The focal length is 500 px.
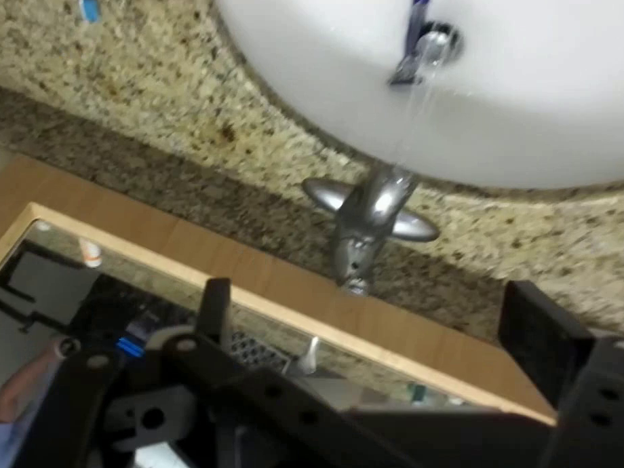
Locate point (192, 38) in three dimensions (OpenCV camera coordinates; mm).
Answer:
(-109, -178, 447)

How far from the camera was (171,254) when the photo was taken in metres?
0.54

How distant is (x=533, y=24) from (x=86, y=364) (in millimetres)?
355

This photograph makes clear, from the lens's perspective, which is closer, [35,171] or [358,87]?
[358,87]

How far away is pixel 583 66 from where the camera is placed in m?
0.36

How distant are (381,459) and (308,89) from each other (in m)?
0.43

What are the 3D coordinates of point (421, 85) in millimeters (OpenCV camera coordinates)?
(89, -122, 418)

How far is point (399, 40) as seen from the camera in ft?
1.29

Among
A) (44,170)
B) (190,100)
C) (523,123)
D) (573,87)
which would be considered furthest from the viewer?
(44,170)

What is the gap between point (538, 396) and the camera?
530 millimetres

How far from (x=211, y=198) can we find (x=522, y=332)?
0.47 metres

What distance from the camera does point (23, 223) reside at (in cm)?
53.3

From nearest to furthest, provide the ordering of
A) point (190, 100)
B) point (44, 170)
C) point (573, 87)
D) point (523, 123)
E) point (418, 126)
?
point (573, 87) → point (523, 123) → point (418, 126) → point (190, 100) → point (44, 170)

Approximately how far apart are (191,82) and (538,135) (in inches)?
12.65

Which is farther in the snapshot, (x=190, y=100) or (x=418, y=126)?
(x=190, y=100)

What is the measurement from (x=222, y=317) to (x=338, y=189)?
1.381 feet

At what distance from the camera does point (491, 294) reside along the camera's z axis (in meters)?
0.58

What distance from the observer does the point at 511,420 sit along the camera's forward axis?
0.319ft

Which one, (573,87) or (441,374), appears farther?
(441,374)

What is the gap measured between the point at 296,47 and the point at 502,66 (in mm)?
167

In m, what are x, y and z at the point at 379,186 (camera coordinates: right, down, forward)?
(0.056, -0.040, 0.426)

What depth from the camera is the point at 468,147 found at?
1.496 feet

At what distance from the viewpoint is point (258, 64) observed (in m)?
0.46
